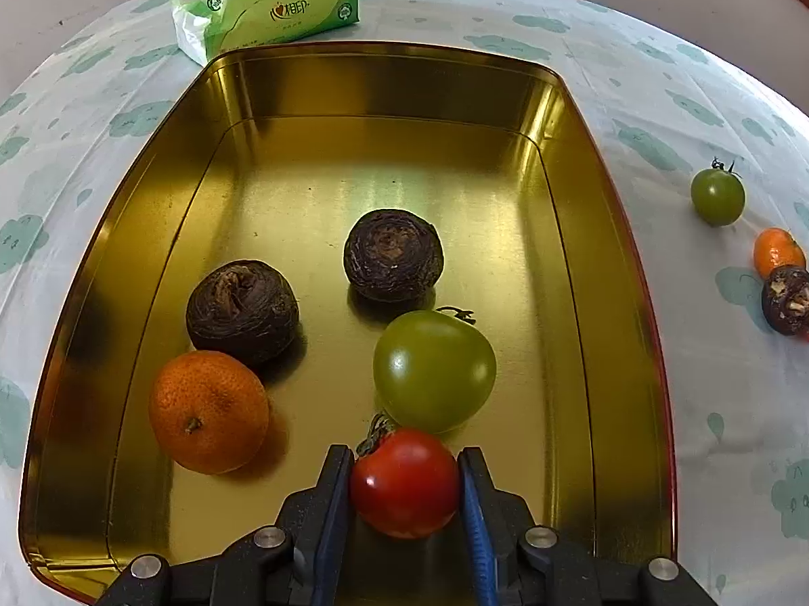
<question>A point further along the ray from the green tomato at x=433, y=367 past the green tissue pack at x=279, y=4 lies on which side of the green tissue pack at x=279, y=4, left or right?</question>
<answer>left</answer>
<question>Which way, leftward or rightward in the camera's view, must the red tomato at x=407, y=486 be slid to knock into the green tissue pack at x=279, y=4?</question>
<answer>leftward</answer>
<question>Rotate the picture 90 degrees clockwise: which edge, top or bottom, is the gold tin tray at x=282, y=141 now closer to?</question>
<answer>top</answer>
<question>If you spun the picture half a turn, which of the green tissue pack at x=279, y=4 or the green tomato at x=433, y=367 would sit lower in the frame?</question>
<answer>the green tissue pack</answer>
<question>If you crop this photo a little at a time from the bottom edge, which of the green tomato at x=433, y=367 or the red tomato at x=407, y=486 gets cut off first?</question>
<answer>the red tomato</answer>
